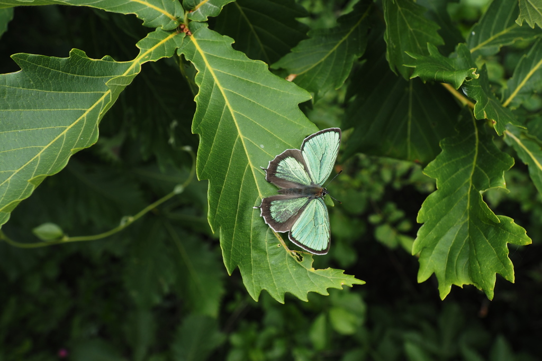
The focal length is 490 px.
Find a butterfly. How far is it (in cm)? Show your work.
Location: (302, 190)
Edges: (295, 243), (312, 134)
Size in the image = √((312 − 295)² + (243 − 134)²) = 110 px
Physical size ≈ 3.4 cm
Distance from the camera = focal length × physical size / size in the image = 490 × 3.4 / 110 = 15.1 cm
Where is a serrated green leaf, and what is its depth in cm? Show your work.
Location: (238, 157)
Edges: (205, 25), (281, 299)
Size in the image = √((281 − 205)² + (299 − 25)²) = 284 px
Physical size ≈ 8.4 cm
Distance from the camera = focal length × physical size / size in the image = 490 × 8.4 / 284 = 14.5 cm
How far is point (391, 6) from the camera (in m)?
0.165
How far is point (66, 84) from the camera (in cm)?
14.5
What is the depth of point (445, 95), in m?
0.195
